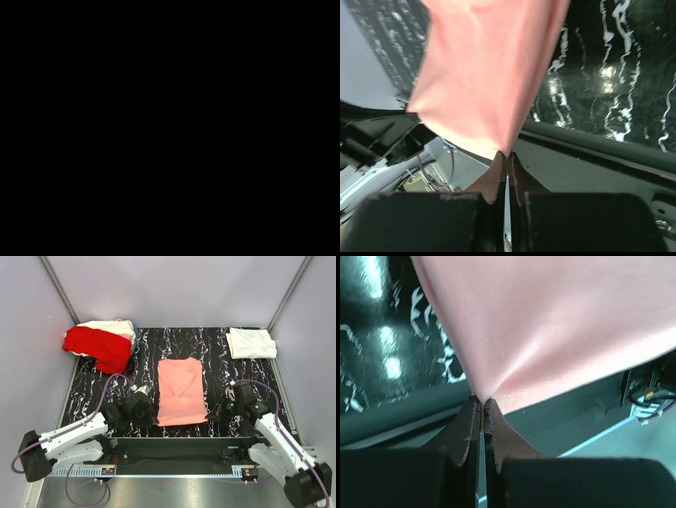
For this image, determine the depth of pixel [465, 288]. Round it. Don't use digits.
Sixteen centimetres.
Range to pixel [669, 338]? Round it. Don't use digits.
Twenty-one centimetres.
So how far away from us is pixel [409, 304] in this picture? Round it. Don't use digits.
Twenty centimetres.
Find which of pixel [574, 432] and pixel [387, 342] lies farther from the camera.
Pixel [574, 432].
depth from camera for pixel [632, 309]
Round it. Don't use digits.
Twenty-one centimetres.
